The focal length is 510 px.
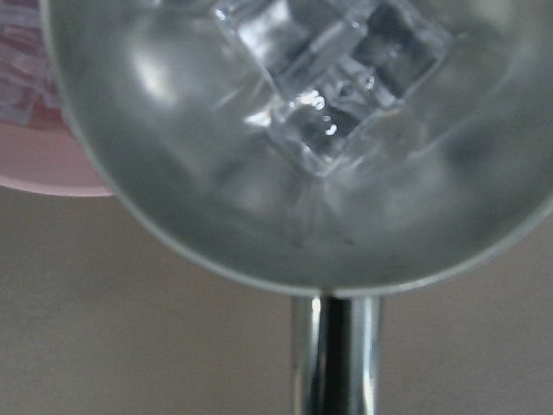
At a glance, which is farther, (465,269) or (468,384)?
(468,384)

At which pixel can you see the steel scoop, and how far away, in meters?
[189,185], 0.109 meters

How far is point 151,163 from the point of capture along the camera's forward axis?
0.107m

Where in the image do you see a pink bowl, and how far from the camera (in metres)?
(2, 163), 0.192 metres

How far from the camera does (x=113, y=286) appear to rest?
0.288 m

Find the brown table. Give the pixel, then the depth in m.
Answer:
(91, 344), 0.296 m

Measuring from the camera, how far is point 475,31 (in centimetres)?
11.3

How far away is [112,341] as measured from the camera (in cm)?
29.6

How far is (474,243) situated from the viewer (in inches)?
4.07

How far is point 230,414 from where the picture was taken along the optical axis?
1.005 feet

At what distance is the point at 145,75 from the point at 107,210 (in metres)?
0.182

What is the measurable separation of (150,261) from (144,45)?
0.190 metres

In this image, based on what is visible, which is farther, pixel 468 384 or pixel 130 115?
pixel 468 384

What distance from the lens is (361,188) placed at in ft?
0.366

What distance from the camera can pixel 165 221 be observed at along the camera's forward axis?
103 millimetres

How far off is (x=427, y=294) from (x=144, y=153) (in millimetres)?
224

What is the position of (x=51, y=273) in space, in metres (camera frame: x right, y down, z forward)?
(-0.126, 0.037, 0.287)

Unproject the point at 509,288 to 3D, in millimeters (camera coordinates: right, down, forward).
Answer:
(131, 46, 289)

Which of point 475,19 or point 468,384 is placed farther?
point 468,384
